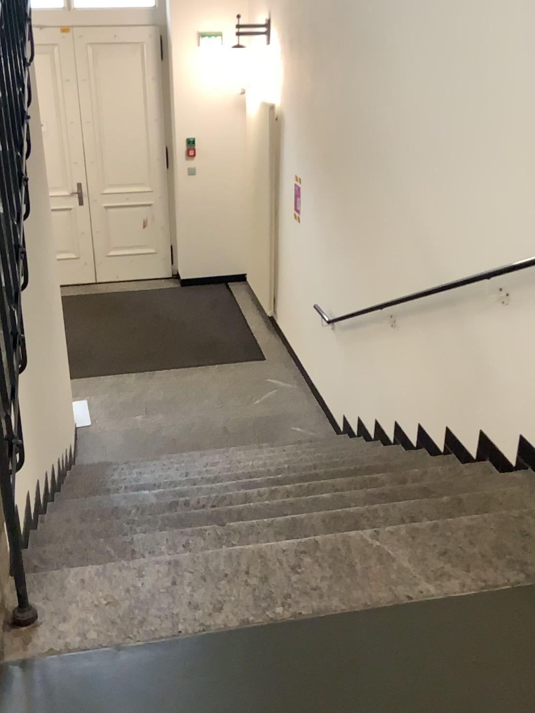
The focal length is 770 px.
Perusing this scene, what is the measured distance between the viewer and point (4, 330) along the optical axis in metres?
1.61

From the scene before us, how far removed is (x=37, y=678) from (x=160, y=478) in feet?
6.41

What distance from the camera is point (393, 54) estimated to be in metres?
3.97

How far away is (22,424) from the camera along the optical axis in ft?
11.3

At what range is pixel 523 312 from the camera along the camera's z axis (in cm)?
306

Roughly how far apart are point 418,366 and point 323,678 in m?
2.51

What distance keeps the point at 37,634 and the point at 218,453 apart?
252cm

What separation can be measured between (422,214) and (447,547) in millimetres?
2077

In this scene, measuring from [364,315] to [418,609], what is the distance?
9.59 ft

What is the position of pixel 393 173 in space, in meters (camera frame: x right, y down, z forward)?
(0.68, -0.99, 4.14)

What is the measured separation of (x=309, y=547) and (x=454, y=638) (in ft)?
1.53

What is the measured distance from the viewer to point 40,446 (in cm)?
340

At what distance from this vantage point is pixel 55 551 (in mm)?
2370

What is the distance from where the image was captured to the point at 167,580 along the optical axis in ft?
6.90

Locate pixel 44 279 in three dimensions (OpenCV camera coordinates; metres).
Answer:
(-1.17, -0.40, 3.98)

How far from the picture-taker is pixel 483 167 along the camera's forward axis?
320 centimetres

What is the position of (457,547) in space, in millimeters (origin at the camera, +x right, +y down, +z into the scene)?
(533, 534, 2209)

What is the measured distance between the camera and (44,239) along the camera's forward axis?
4.09 metres
